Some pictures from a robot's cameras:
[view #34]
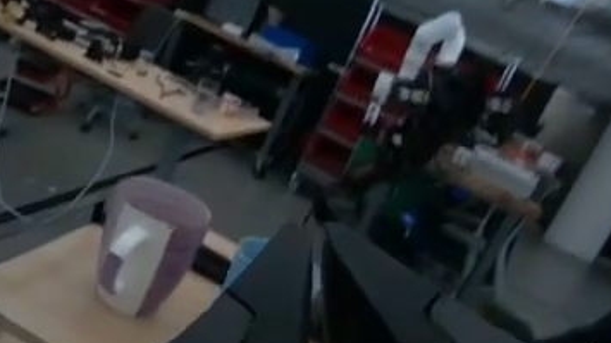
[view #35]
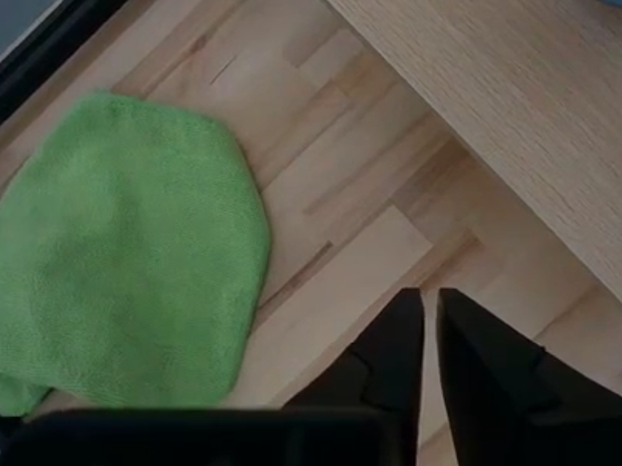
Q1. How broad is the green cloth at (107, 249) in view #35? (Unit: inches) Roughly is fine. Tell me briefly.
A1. The width of the green cloth at (107, 249) in view #35 is 8 inches.

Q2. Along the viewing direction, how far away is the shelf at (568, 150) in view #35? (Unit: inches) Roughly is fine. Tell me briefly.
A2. The camera sees the shelf at (568, 150) in view #35 at a depth of 8 inches.

